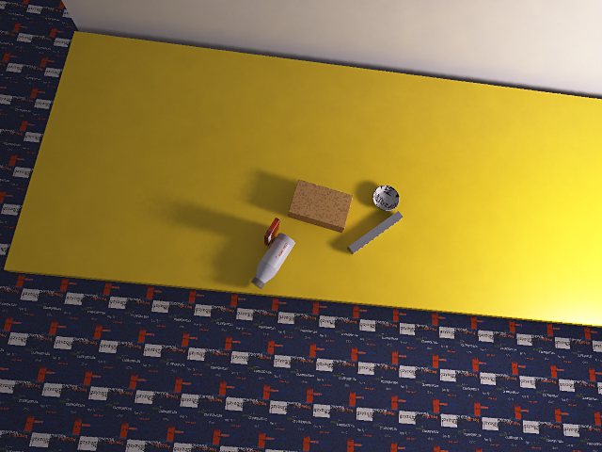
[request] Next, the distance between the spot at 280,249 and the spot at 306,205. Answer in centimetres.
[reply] 12.3 centimetres.
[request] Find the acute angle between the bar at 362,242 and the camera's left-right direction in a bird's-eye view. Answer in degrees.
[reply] 36°.
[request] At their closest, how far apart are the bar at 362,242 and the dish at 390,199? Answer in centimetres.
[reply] 0.9 centimetres.
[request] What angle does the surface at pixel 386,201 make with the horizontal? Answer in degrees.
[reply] 1°.
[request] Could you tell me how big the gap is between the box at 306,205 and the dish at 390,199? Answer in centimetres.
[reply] 5.4 centimetres.
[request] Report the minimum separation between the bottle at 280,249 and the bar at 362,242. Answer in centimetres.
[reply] 12.7 centimetres.
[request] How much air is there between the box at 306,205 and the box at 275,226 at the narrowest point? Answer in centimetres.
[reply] 3.9 centimetres.
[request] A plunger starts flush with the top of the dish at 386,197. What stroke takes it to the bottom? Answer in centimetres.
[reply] 1.7 centimetres.
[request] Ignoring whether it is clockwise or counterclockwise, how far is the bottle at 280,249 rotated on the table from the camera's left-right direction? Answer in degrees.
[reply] 59°.
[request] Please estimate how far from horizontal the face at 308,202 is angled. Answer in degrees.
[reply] 0°.
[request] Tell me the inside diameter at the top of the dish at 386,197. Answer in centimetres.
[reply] 6.5 centimetres.
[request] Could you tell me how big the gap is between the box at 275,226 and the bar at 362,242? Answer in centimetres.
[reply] 17.1 centimetres.
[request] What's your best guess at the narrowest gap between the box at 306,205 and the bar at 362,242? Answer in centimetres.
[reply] 3.8 centimetres.
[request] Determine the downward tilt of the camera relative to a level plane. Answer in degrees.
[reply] 72°.
